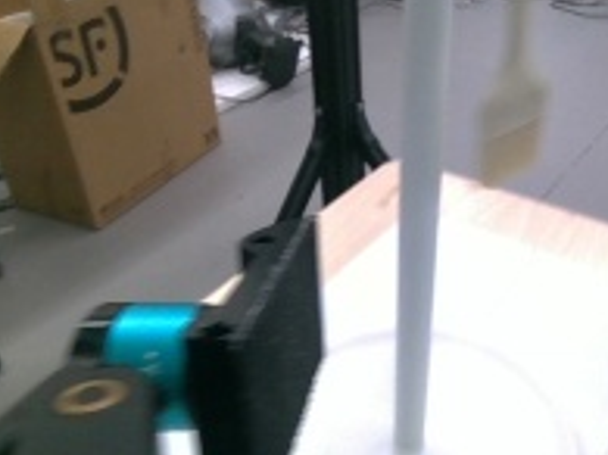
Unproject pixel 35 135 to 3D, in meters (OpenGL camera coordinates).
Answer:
(-0.610, 0.214, -1.719)

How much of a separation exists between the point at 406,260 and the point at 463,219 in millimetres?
351

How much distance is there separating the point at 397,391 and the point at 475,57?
2.45m

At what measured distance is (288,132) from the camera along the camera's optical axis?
7.221 ft

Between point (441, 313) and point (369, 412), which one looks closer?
point (369, 412)

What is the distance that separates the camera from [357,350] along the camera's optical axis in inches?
19.07

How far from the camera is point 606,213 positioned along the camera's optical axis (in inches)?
68.15

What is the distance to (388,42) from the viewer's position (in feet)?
9.54

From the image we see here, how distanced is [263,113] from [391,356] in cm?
192.1

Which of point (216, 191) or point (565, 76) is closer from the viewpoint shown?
point (216, 191)

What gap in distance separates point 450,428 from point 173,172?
1666 mm

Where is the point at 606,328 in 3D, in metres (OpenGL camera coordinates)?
(0.234, -0.079, -0.492)

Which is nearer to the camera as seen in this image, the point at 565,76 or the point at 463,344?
the point at 463,344

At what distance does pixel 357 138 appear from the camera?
145.4cm

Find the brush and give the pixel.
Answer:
[516, 123]

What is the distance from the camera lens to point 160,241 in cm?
174.9

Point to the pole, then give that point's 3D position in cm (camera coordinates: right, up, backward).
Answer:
[425,176], at (5.3, 2.2, -28.9)

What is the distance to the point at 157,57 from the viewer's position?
1830 mm

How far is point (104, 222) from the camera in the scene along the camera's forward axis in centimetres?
182.2
